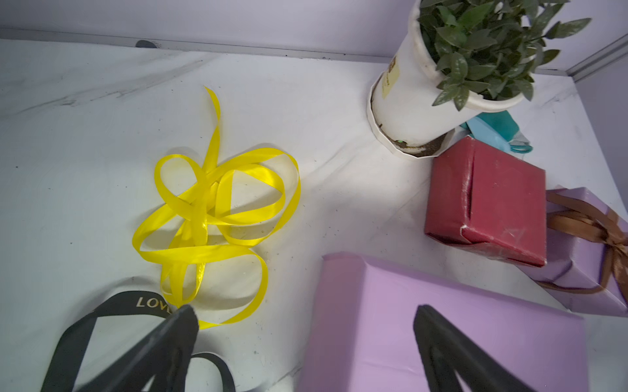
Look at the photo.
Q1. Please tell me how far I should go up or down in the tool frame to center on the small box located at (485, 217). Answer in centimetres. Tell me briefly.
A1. The gripper should go 6.8 cm down.

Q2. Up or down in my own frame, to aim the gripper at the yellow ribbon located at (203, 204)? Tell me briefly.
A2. It's down in the gripper's frame.

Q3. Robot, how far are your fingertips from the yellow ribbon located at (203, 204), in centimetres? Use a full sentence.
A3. The distance separating the yellow ribbon located at (203, 204) from the fingertips is 24.1 cm.

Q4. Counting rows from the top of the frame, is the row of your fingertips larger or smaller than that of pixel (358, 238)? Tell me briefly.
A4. The row number is larger for the fingertips.

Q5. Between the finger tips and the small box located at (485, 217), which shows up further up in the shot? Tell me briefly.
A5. In the shot, the small box located at (485, 217) appears further up.

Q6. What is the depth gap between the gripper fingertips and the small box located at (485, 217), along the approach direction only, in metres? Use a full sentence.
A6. In the gripper's forward direction, the gap from the tips to the small box located at (485, 217) measures 0.182 m.

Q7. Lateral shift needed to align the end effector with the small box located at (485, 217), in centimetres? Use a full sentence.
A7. Seen from the wrist camera, the small box located at (485, 217) is offset from the fingertips by 23.1 cm to the right.

